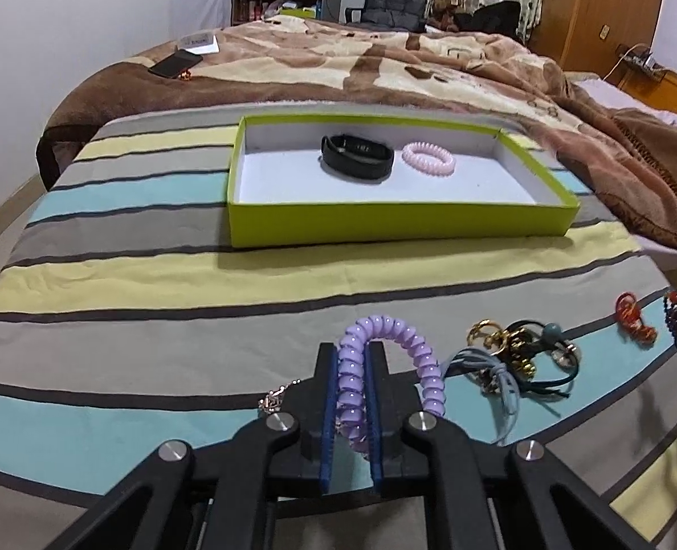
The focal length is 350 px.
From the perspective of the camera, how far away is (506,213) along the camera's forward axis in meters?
0.23

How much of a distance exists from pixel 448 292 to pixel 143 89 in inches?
28.35

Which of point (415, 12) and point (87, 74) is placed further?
point (415, 12)

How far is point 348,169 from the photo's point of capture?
11.03 inches

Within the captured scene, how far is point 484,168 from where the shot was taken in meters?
0.33

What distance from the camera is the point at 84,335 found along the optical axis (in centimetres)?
15.6

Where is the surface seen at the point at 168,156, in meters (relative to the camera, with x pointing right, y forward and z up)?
(-0.163, 0.294, 0.111)

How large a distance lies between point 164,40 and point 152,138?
183.7 centimetres

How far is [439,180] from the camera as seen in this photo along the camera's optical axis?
0.30m

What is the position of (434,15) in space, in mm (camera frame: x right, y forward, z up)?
(666, 1901, 1828)

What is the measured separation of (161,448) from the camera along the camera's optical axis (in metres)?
0.07

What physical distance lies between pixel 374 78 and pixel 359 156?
0.58 meters

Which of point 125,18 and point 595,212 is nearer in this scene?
point 595,212

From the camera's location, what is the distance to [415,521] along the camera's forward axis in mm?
114

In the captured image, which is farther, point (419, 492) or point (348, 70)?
point (348, 70)

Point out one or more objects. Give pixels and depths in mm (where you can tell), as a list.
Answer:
- black band (357,156)
- shallow green tray (400,224): 222 mm
- purple spiral hair tie (415,351)
- striped cloth (240,281): 197 mm
- pink spiral tie (428,159)

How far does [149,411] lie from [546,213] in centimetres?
29.2

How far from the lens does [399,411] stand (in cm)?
8.4
